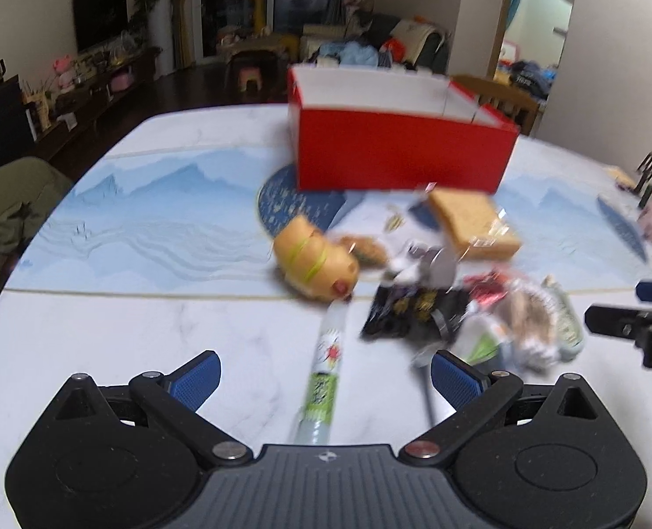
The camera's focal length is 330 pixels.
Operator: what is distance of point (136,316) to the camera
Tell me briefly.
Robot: From the lens, point (136,316) is about 0.250 m away.
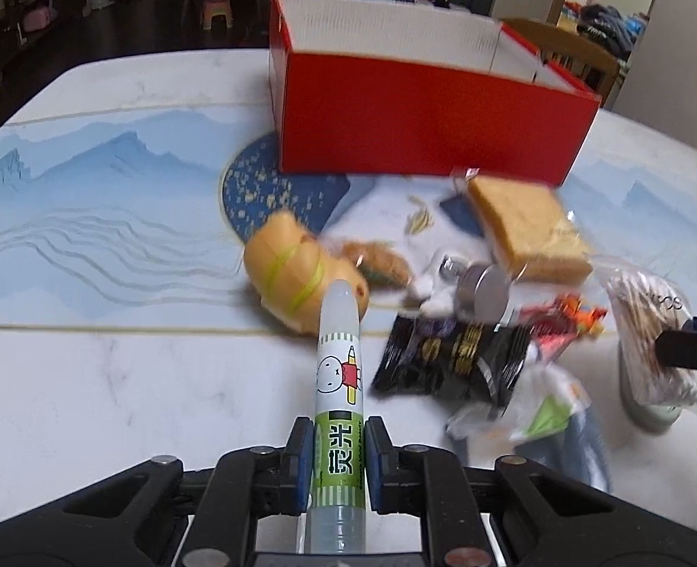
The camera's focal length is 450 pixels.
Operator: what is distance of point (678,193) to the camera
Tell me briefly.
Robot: From the lens, point (678,193) is about 0.500 m away.
